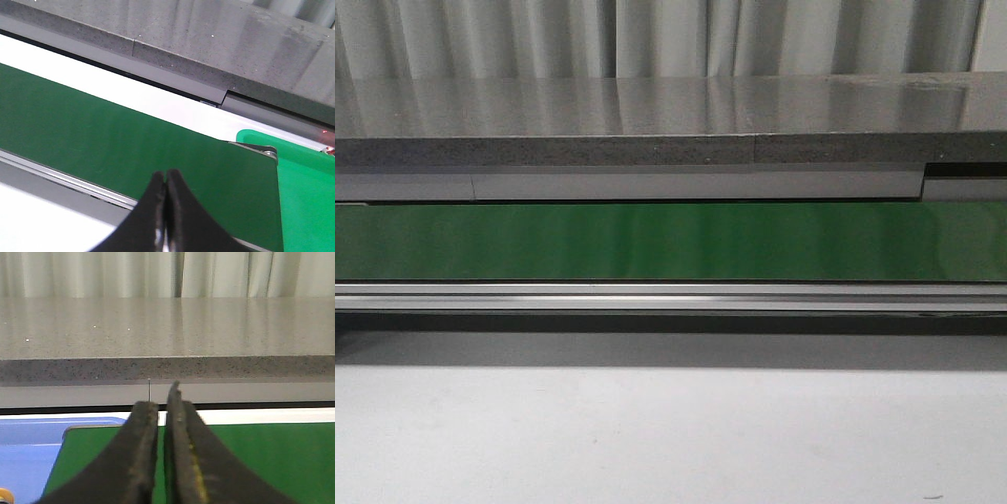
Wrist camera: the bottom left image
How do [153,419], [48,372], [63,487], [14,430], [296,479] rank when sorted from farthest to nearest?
[48,372] → [14,430] → [296,479] → [153,419] → [63,487]

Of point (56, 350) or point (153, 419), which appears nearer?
point (153, 419)

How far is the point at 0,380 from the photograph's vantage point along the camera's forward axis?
60.7 centimetres

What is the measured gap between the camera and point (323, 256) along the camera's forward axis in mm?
1193

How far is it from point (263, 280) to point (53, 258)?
0.680 metres

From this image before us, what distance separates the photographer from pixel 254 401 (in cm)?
65.1

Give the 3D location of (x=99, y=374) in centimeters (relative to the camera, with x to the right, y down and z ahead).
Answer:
(-10.9, -0.6, 61.3)

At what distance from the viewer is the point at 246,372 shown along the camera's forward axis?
62.6 cm

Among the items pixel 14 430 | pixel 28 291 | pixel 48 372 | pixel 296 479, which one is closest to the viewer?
pixel 296 479

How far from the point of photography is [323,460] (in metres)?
0.385

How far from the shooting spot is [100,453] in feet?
0.280

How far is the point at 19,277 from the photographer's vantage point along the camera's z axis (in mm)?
1175

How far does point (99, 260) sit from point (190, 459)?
3.899 ft

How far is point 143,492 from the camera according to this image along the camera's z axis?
7.4cm

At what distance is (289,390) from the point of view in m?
0.648

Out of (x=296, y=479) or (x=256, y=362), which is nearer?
(x=296, y=479)

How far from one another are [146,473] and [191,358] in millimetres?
535

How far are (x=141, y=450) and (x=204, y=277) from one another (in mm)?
1184

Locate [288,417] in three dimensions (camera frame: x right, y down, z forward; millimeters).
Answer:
(193, 61, 620)

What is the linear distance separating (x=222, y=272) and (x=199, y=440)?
3.804 feet

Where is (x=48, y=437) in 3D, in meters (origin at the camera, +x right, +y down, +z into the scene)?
(-0.164, 0.081, 0.538)

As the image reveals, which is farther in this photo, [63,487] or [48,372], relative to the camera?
[48,372]

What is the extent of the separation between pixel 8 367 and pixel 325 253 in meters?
1.032
